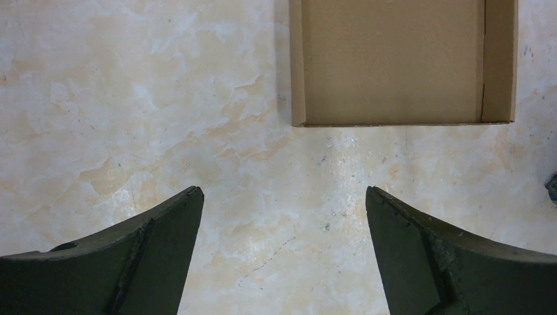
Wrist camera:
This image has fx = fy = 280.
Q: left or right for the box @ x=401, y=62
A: With the gripper as reference, the box @ x=401, y=62 sits to the right.
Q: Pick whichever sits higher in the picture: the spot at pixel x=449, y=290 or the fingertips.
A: The fingertips are higher in the picture.
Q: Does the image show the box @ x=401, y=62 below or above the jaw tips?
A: In the image, the box @ x=401, y=62 is above the jaw tips.
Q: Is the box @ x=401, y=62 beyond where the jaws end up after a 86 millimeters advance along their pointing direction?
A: yes
